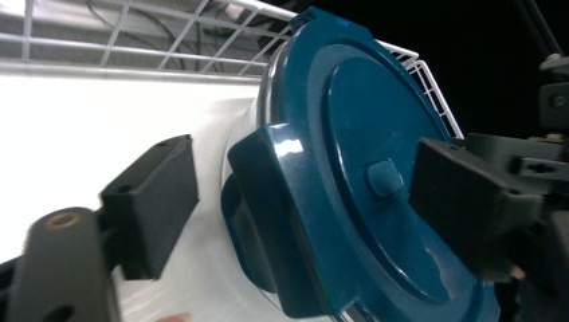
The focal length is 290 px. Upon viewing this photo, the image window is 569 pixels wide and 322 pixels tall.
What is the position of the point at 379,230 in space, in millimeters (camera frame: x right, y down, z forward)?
(29, 21, 90)

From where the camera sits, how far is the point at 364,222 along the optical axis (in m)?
0.084

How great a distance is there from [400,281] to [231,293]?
71 mm

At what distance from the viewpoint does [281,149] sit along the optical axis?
0.227 feet

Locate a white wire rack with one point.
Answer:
(422, 74)

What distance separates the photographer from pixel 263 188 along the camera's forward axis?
0.235ft

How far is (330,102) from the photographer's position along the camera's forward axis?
93mm

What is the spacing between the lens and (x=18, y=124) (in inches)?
3.92

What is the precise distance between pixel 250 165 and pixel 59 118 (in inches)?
3.36

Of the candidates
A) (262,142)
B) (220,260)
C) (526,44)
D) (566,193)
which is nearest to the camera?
(262,142)

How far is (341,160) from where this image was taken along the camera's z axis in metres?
0.089

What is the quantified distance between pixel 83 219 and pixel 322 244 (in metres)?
0.052

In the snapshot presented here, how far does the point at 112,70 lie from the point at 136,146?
0.037 metres

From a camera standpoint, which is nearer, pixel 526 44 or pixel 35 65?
pixel 35 65

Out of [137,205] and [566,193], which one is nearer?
[137,205]

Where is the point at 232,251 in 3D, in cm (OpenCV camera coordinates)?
(-2.4, 4.1, 13.2)

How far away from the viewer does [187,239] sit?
4.82 inches

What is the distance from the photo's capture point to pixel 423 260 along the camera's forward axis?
103 millimetres
